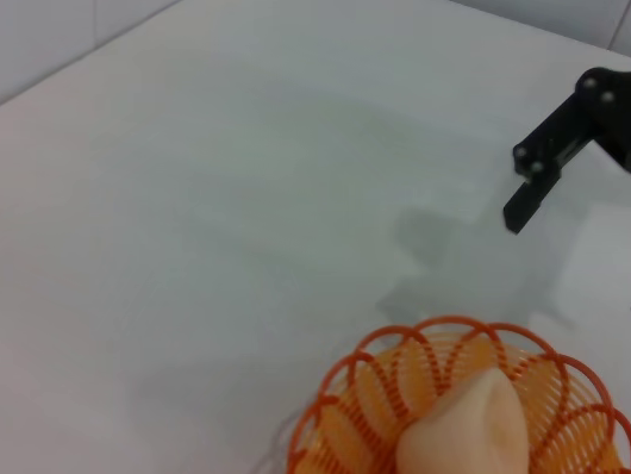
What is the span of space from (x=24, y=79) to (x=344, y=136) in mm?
227

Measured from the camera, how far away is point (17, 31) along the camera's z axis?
476 millimetres

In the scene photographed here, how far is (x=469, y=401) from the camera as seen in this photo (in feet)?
0.907

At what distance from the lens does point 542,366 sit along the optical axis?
0.329 meters

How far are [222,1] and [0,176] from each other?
33.3 centimetres

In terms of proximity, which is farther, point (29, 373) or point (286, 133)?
point (286, 133)

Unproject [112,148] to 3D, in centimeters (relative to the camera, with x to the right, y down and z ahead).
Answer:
(-13.2, -5.8, 47.3)

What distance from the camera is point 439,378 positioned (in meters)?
0.329

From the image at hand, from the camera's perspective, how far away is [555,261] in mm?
473

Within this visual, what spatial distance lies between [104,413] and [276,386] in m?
0.080

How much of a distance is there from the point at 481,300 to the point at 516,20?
19.36 inches

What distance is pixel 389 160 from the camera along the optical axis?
530mm

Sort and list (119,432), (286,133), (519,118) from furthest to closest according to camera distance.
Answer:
(519,118) → (286,133) → (119,432)

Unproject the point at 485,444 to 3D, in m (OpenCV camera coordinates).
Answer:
(0.063, 0.077, 0.271)

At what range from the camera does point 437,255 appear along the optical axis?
45.3 cm

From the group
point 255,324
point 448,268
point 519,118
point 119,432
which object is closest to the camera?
point 119,432

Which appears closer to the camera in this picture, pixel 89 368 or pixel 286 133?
pixel 89 368

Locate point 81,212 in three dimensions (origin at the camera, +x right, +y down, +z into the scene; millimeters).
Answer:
(-135, -14, 419)

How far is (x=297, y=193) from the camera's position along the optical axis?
0.476 m

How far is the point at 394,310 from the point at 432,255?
61 mm

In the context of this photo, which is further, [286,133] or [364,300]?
[286,133]

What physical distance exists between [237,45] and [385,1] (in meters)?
0.218

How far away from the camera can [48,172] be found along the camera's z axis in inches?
17.39
